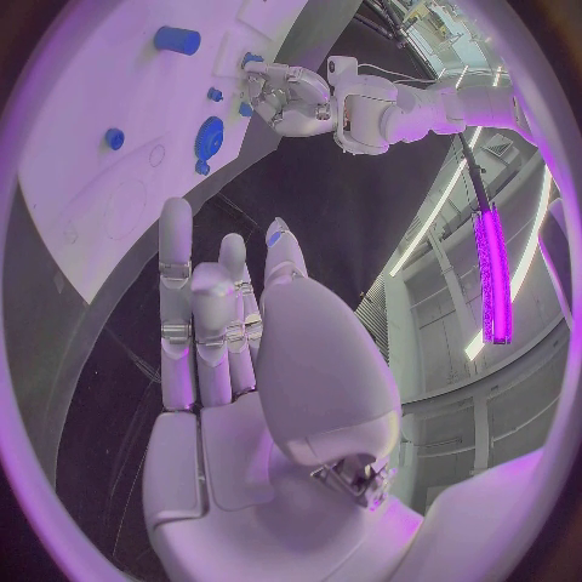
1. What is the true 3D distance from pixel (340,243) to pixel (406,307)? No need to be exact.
74 inches
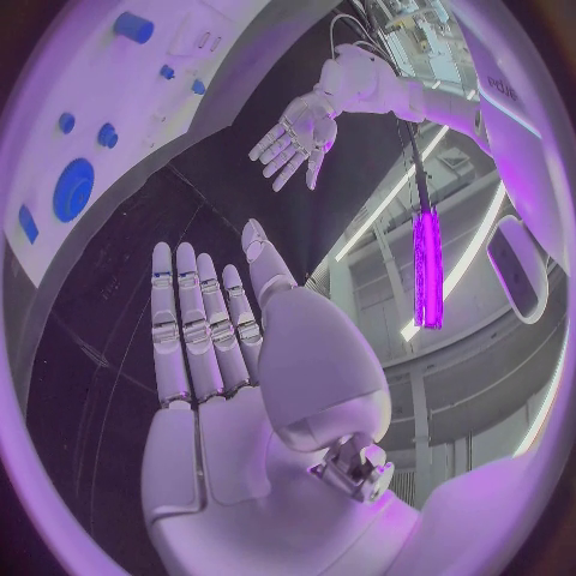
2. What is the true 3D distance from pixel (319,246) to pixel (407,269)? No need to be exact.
77 inches
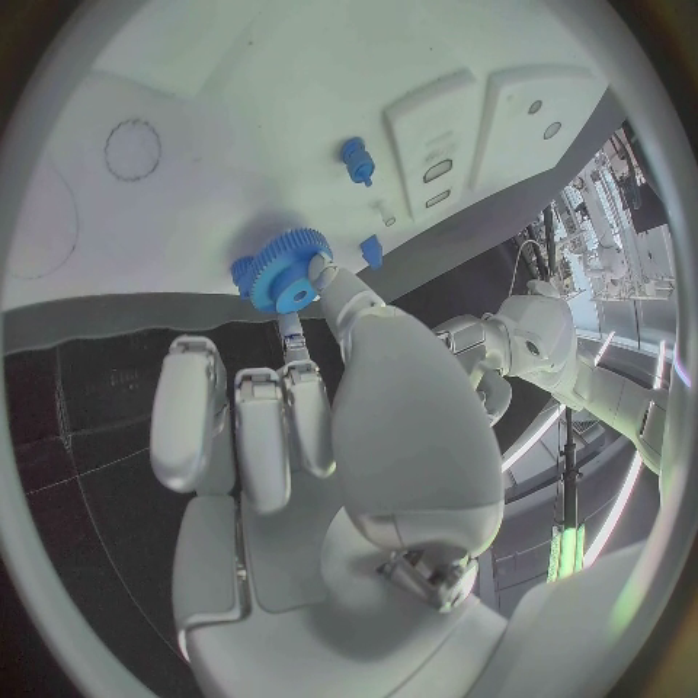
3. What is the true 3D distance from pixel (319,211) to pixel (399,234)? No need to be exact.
5 inches
